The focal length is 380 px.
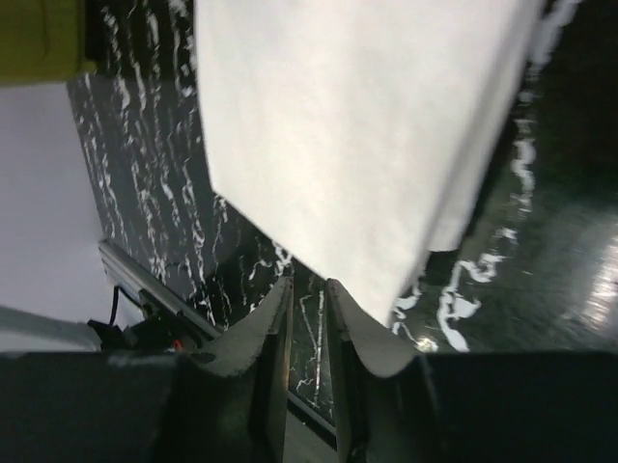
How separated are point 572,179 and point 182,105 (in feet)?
1.183

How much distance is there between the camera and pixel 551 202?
188 millimetres

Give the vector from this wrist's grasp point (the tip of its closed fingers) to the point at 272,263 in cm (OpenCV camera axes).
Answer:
(-3.8, 0.9, 22.7)

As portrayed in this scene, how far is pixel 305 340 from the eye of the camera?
0.381 metres

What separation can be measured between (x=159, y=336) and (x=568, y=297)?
1.874 feet

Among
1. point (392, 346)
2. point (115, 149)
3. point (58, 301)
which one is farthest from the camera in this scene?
point (58, 301)

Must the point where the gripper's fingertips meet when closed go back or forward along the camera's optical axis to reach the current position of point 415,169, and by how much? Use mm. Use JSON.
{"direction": "forward", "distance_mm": 51}

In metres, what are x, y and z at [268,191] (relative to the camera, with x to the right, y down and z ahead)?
(-0.034, -0.034, 0.294)

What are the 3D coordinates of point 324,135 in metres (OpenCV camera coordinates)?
(0.008, -0.063, 0.239)

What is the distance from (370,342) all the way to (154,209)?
0.524 meters

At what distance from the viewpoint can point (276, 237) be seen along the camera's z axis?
1.017 ft

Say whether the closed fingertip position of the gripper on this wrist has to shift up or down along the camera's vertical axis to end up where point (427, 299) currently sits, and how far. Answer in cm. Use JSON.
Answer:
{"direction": "down", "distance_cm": 2.5}

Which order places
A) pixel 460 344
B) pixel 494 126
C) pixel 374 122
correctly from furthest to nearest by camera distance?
1. pixel 460 344
2. pixel 374 122
3. pixel 494 126

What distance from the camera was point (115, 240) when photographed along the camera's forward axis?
2.385 feet

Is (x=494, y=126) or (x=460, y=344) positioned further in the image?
(x=460, y=344)

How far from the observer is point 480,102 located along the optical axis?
17.4cm

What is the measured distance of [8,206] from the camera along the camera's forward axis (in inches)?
26.44

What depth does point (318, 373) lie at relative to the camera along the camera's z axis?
1.263ft

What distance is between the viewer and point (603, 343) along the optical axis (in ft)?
0.631

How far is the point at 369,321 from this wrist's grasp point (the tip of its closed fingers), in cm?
5.4

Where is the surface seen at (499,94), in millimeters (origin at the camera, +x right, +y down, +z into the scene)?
(86, -65, 172)

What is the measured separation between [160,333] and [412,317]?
0.470 metres

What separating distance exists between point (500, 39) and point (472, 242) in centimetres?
11.0

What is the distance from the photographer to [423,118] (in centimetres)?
19.0

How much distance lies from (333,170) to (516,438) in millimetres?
220

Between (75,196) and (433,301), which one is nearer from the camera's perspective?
(433,301)

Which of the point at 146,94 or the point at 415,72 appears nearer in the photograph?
the point at 415,72
